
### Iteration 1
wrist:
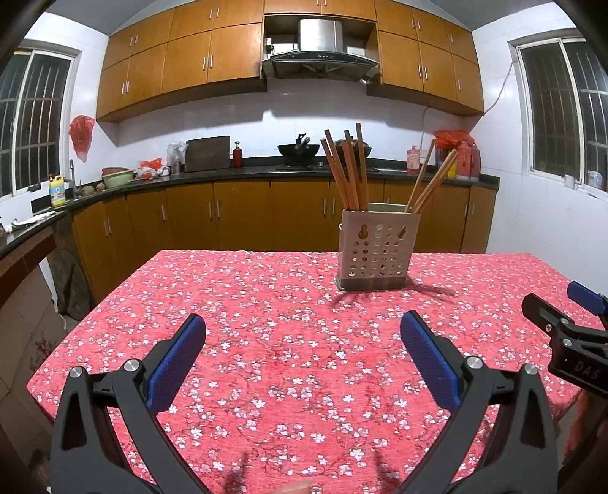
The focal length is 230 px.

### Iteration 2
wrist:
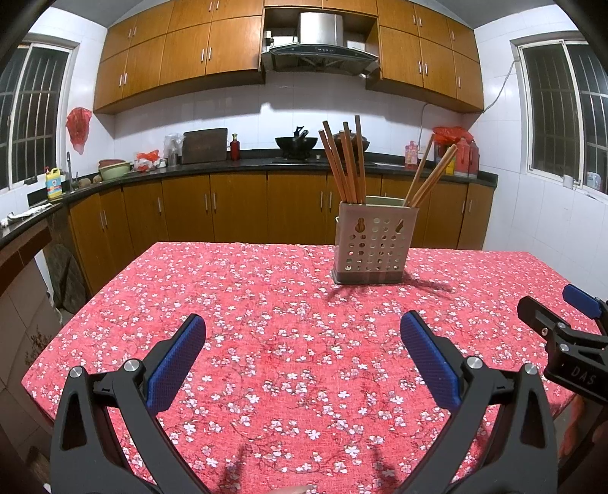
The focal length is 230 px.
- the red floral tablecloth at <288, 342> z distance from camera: 0.273 m
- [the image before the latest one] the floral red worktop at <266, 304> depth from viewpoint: 0.364 m
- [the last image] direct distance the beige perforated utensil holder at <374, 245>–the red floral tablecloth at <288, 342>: 0.210 m
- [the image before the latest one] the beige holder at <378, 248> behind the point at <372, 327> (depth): 0.067 m
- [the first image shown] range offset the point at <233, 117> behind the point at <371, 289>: 1.365 m
